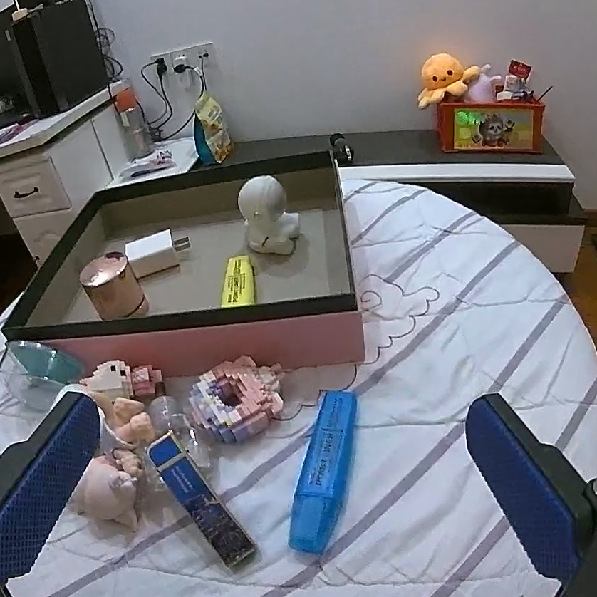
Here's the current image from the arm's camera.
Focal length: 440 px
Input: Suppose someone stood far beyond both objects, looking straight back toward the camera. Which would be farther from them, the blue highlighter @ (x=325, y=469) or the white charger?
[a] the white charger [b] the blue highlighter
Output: b
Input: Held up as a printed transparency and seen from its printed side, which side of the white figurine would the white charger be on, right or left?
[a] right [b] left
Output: b
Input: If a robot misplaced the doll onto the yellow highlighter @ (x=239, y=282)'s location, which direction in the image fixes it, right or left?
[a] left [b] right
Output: a
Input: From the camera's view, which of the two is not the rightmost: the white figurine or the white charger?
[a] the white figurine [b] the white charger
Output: b
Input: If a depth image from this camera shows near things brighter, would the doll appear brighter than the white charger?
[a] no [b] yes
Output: b
